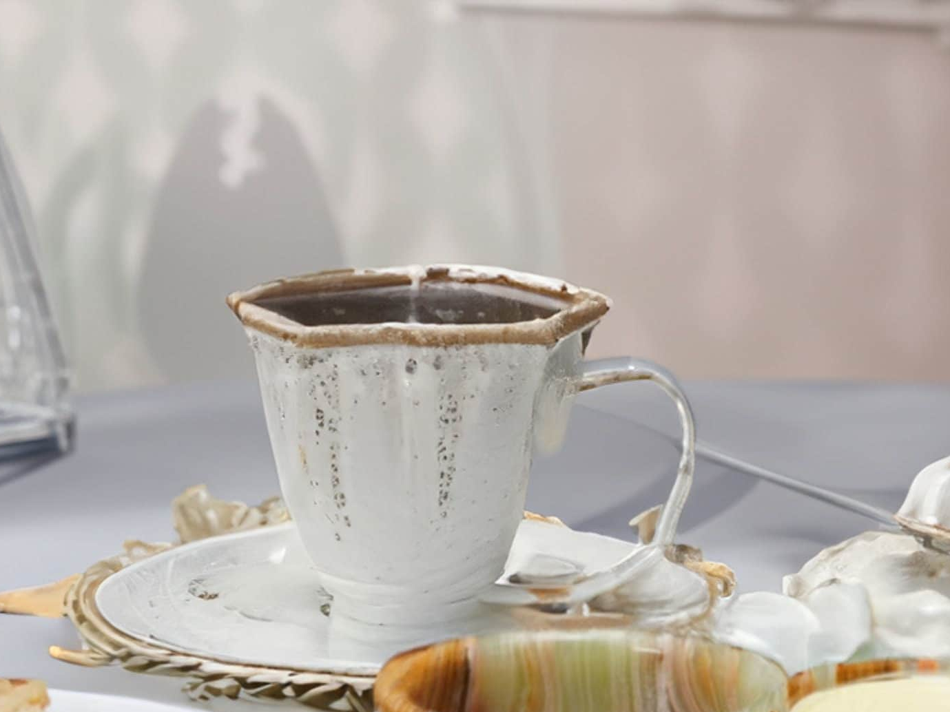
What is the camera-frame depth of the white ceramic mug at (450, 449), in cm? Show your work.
Edge pixels: (268, 437), (695, 437)
Actual size parallel to the image plane: about 10.1 cm
Size in pixels = 695 - 268 = 427 px
Focal length: about 3230 px
Distance from the camera = focal length * actual size / size in pixels = 3230 * 10.1 / 427 = 76.4 cm
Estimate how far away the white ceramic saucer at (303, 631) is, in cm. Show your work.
Edge pixels: (94, 600), (697, 593)
Actual size parallel to the image plane: about 15.0 cm
Size in pixels = sqrt((697 - 94)^2 + (600 - 593)^2) = 603 px
Distance from the camera = focal length * actual size / size in pixels = 3230 * 15.0 / 603 = 80.3 cm
